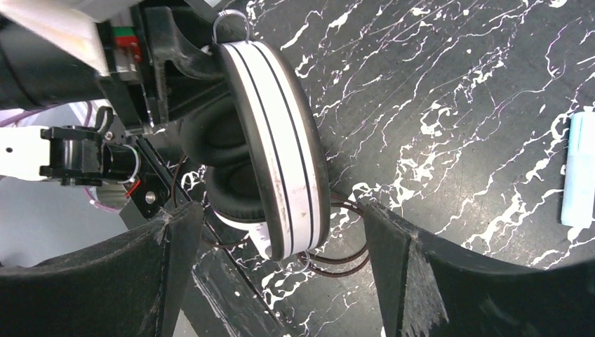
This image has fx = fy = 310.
> How far are the tips of the gripper jaws from the ear cup at pixel <232, 186>? Measure in centimetres. Roughly is fine. Leave out the unit.
15
> How far are the tips of the gripper jaws from the light blue highlighter? Measure in centimetres. Roughly is fine. Leave out the unit.
33
